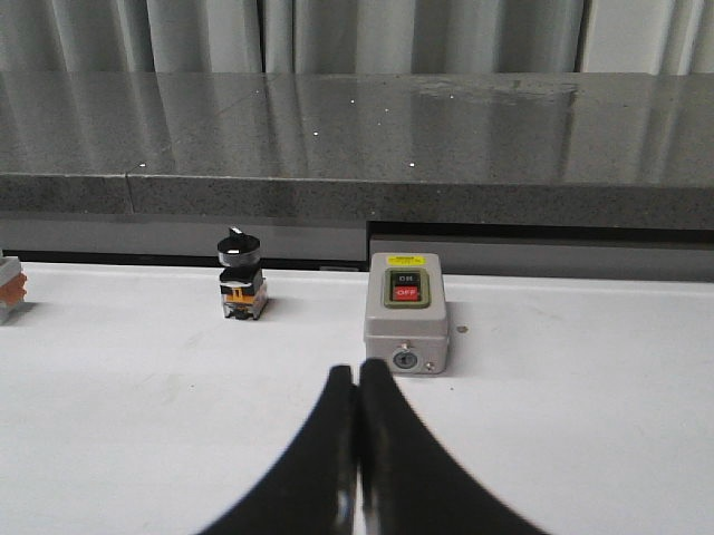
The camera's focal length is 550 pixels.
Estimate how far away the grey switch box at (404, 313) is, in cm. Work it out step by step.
Physical size: about 5.5 cm
Endpoints: (366, 313), (446, 313)
Apparent size = 446 - 366 = 80 px
Depth = focal length * physical size / apparent size = 550 * 5.5 / 80 = 37.8 cm
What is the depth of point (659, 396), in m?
0.372
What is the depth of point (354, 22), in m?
1.083
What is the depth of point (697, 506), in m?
0.295
